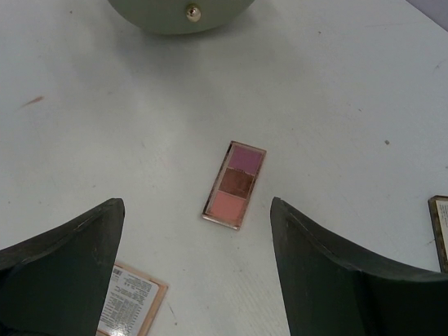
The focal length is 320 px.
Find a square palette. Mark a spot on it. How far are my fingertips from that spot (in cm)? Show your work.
Where the fingertips would meet: at (196, 207), depth ≈ 14.9 cm
Square palette: at (228, 200), depth ≈ 36.8 cm
Forward = object depth - fingertip depth = 36.8 - 14.9 = 21.9 cm
Right of the fingertips ≈ 2.8 cm
Down from the fingertips ≈ 1.6 cm
Total distance = sqrt(forward^2 + right^2 + down^2) = sqrt(21.9^2 + 2.8^2 + 1.6^2) = 22.1 cm
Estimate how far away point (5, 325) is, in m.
0.065
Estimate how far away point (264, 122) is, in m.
0.420
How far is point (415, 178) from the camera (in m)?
0.377
